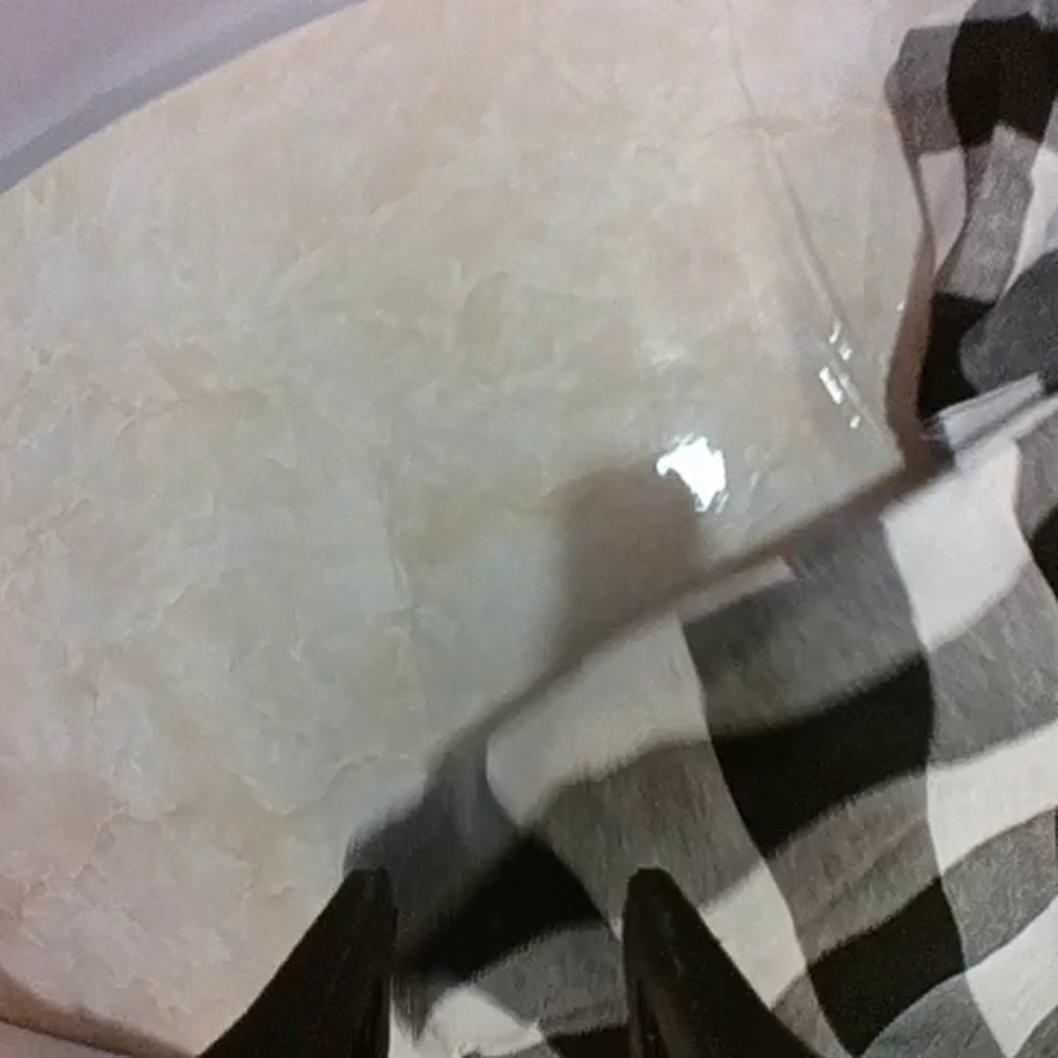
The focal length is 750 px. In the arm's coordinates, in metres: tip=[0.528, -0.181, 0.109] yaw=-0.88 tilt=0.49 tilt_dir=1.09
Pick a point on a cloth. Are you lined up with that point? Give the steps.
Cloth: at (911, 750)
Where the gripper would land: (588, 720)
Error right in the image ≈ 0.080 m
Error up in the image ≈ -0.001 m
Image right, in the arm's axes = (cos(yaw), sin(yaw)) = (cos(-0.88), sin(-0.88)) = (0.637, -0.771)
Image up, in the arm's axes = (-sin(yaw), cos(yaw)) = (0.771, 0.637)
Move = error right · image right + error up · image up = 0.080 · (0.637, -0.771) + (-0.001) · (0.771, 0.637) = (0.050, -0.062) m
New position = tip + move = (0.528, -0.181) + (0.050, -0.062) = (0.578, -0.243) m
Distance to move = √(0.050² + (-0.062)²) = 0.080 m
Lined up (within 0.02 m)? 0.080 ≥ 0.02, so no
